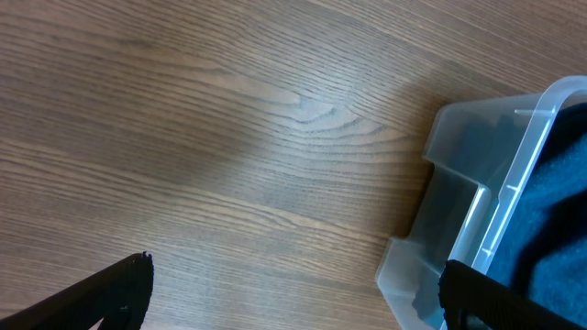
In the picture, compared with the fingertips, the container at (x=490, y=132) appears higher.
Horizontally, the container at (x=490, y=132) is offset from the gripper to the right.
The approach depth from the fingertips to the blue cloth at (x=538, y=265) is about 4 inches.
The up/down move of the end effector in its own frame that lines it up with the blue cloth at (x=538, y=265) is 4 inches down.
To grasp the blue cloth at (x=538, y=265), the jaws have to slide right.
